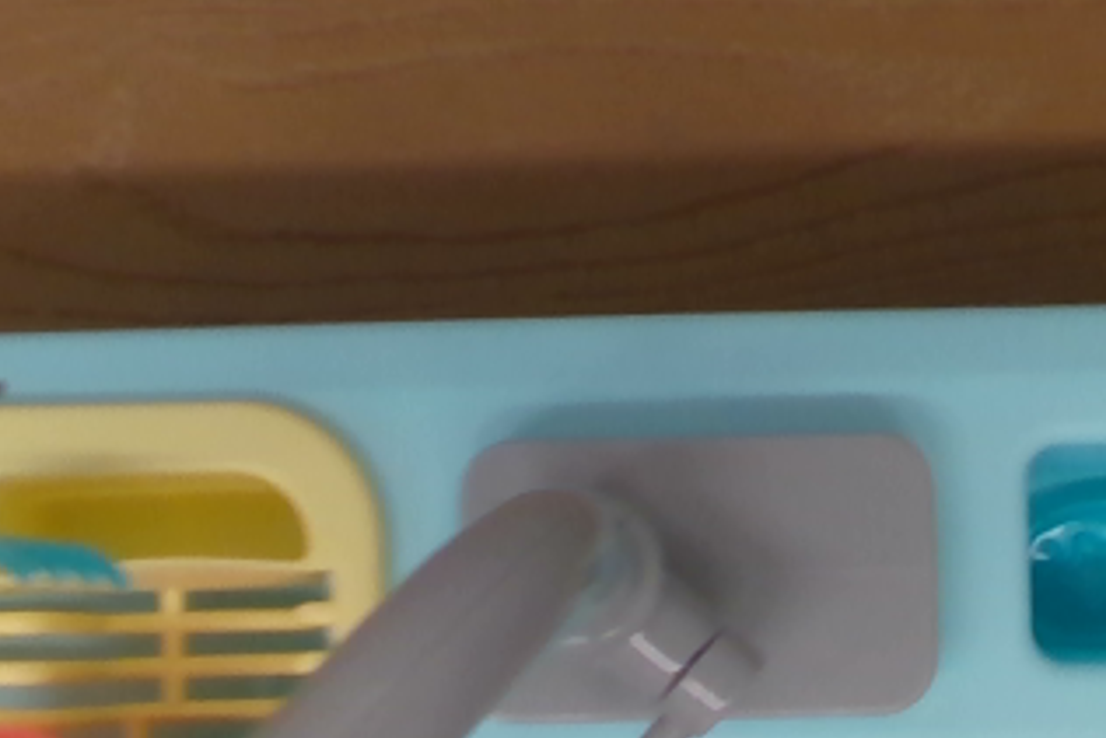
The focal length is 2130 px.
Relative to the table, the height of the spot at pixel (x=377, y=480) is 98 mm.
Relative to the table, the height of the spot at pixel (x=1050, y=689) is 95 mm.
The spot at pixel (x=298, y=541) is 91 mm above the table.
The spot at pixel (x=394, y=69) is 0 mm above the table.
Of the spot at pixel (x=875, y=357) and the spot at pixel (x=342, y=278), the spot at pixel (x=342, y=278) is lower.
